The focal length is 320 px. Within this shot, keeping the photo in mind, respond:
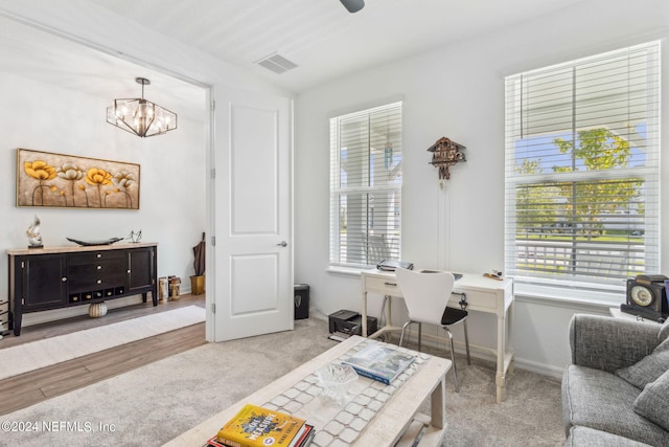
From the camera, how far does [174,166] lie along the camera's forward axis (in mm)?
4773

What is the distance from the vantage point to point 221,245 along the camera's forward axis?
3.02m

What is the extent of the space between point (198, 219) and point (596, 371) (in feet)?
16.4

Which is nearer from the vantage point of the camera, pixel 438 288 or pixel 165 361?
pixel 438 288

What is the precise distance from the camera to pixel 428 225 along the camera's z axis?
2912 mm

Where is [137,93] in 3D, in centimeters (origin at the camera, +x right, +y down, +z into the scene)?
(-231, -152, 379)

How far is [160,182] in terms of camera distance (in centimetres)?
463

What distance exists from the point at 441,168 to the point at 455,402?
5.82ft

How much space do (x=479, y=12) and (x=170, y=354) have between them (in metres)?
3.62

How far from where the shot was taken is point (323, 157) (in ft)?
12.0

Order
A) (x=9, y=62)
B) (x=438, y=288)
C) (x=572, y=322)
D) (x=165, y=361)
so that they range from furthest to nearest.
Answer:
1. (x=9, y=62)
2. (x=165, y=361)
3. (x=438, y=288)
4. (x=572, y=322)

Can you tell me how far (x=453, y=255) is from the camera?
277cm

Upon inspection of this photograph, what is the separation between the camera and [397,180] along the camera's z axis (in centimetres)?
314

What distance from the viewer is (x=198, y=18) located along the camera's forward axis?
249 cm

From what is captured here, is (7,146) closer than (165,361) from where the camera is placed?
No

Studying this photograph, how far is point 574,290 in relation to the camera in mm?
2332

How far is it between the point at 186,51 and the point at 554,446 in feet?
12.4

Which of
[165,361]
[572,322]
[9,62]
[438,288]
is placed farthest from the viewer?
[9,62]

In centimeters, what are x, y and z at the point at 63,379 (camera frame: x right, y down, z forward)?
(-191, 110, 228)

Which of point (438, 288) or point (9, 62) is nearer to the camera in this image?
point (438, 288)

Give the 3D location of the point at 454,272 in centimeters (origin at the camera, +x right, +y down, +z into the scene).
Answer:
(100, 41, 270)

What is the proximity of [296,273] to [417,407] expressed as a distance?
2.87 m

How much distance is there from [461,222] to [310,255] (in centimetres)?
176
